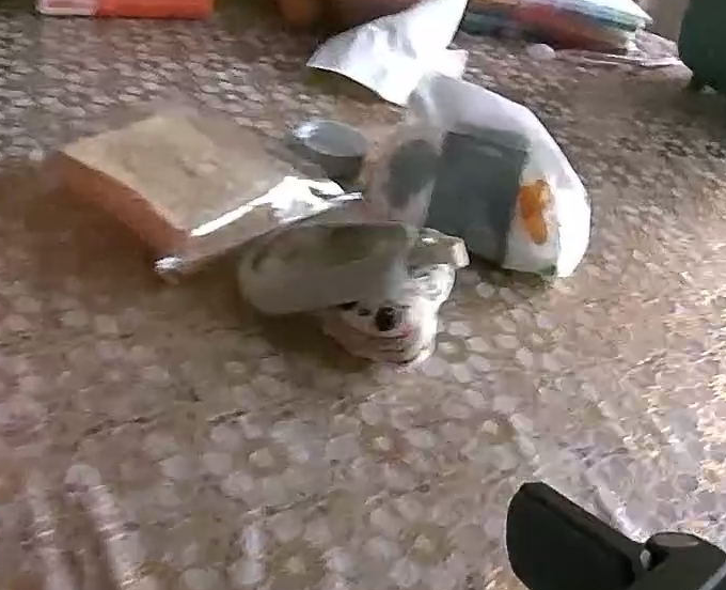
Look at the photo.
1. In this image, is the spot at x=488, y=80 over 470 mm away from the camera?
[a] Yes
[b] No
a
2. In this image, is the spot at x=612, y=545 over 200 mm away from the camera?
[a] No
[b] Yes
a
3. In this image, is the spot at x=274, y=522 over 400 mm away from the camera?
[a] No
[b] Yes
a
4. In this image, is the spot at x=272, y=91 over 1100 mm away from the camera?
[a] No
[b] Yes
a
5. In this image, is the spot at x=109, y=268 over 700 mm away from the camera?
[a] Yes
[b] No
b
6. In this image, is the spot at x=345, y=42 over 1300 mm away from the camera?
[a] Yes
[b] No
b
